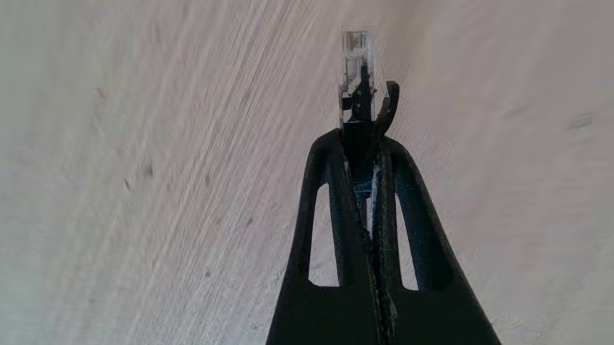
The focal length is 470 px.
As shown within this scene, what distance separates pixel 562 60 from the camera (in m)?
0.138

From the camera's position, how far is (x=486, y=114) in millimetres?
141

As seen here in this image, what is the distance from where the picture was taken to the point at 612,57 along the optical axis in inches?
5.44

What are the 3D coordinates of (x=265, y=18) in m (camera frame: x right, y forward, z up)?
(-0.013, 0.142, 0.047)

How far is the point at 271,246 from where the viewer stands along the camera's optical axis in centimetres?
15.6

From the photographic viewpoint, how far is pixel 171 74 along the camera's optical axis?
148mm

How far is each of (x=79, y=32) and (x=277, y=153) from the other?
0.073 metres

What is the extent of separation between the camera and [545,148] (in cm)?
14.3

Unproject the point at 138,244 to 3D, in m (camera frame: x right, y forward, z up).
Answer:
(-0.058, 0.161, -0.025)

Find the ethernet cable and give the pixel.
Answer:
(357, 71)

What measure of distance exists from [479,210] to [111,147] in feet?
0.397

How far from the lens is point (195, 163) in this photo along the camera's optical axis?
153mm

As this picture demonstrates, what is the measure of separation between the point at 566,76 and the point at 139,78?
0.133 m

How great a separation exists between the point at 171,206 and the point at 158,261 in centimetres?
2.1

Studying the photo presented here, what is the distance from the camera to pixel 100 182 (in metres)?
0.157
